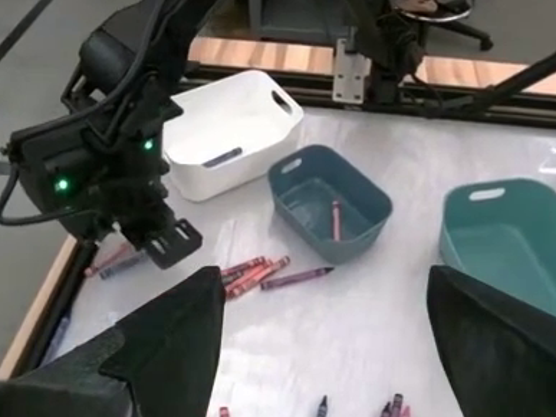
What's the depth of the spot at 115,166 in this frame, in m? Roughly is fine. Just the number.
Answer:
0.43
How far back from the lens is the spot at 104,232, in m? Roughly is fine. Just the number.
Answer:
0.47
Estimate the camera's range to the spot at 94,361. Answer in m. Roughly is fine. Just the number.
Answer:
0.06
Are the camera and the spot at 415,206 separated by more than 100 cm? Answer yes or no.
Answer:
No.
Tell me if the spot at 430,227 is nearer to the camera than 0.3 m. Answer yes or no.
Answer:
No.
